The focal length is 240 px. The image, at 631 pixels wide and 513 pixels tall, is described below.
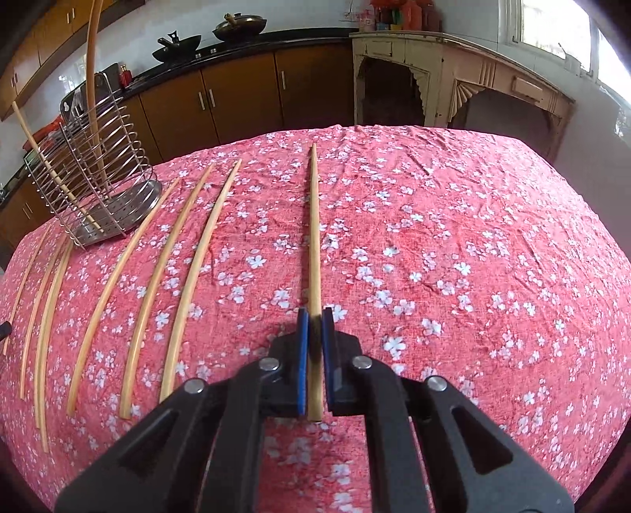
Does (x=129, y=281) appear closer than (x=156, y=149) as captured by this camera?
Yes

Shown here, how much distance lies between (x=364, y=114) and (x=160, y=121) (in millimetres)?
1074

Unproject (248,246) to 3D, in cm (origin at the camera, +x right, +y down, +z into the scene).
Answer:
(-4.7, -0.8, 16.8)

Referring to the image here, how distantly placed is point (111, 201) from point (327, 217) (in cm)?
27.0

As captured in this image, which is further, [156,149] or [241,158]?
[156,149]

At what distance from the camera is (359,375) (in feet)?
0.222

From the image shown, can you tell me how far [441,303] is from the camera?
0.425ft

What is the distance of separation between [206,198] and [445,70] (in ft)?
1.987

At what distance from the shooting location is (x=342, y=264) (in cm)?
15.3

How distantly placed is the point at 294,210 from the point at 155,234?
0.129m

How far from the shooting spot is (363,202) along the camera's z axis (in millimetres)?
192

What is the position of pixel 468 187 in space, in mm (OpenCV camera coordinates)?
(159, -72, 206)

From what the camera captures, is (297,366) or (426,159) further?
(426,159)

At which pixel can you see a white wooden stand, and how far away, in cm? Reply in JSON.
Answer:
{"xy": [454, 75], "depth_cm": 40.0}

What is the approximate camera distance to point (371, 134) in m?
0.282

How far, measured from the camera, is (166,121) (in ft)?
3.195

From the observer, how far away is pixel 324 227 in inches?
6.87

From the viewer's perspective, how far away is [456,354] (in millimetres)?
108
